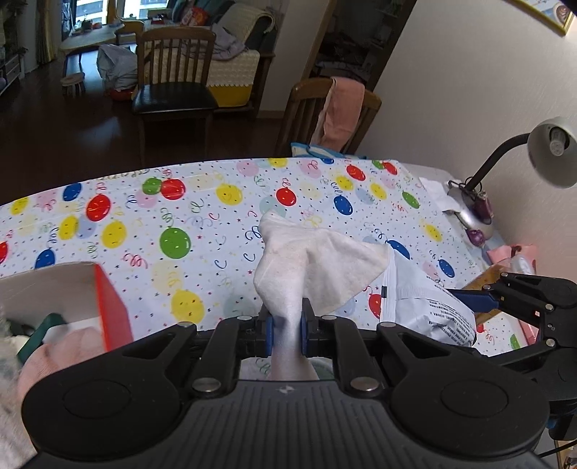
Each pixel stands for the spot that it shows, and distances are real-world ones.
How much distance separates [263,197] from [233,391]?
1.274 ft

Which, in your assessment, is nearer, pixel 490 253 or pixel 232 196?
pixel 232 196

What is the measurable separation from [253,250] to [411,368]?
315 mm

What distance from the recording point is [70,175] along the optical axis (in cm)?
117.7

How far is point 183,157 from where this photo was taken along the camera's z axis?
143.1 centimetres

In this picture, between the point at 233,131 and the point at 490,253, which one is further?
the point at 233,131

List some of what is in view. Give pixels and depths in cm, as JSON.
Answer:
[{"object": "counter", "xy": [216, 231], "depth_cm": 36.8}]

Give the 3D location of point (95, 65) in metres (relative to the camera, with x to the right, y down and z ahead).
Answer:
(-2.264, -2.085, 2.084)

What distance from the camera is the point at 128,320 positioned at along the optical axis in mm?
252

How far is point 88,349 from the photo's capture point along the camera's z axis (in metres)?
0.155

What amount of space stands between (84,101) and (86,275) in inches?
98.29

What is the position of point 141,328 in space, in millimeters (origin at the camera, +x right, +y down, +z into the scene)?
(-162, 98, 261)

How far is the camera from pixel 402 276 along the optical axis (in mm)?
182

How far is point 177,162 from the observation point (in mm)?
1394

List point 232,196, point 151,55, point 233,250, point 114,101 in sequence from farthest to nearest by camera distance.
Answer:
point 114,101 > point 151,55 > point 232,196 > point 233,250

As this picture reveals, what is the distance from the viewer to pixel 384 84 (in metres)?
0.924

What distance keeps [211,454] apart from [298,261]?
0.345 ft

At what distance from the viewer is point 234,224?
0.383 m
